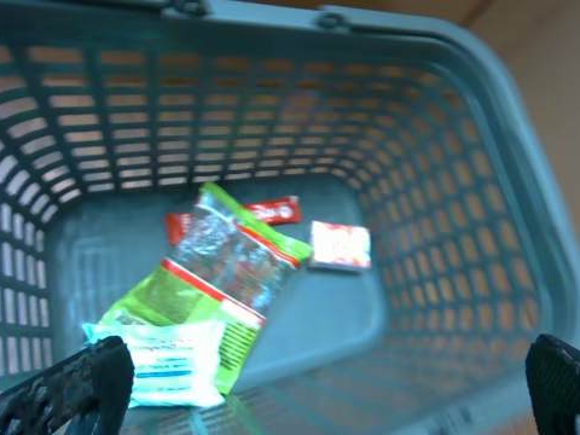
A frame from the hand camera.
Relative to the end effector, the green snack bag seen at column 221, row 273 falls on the left.
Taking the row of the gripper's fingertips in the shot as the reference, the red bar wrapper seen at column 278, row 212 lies above it.
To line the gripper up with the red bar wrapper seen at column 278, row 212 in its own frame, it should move 6.9 centimeters left and 13.4 centimeters down.
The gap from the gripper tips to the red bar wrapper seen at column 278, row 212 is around 39.7 centimeters.
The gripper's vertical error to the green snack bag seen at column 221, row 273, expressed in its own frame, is 15.8 centimeters down.
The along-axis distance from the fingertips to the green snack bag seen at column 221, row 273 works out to 26.8 centimeters.
